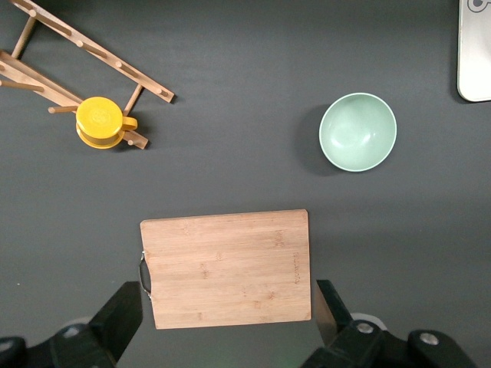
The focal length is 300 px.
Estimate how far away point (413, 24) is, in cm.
53.2
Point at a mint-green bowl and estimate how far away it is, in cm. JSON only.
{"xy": [358, 128], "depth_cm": 55.2}
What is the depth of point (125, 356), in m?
0.655
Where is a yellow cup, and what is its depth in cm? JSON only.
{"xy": [103, 126], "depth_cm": 46.0}
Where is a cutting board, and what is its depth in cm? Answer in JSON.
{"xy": [224, 270], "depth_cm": 60.4}
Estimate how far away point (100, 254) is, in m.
0.612
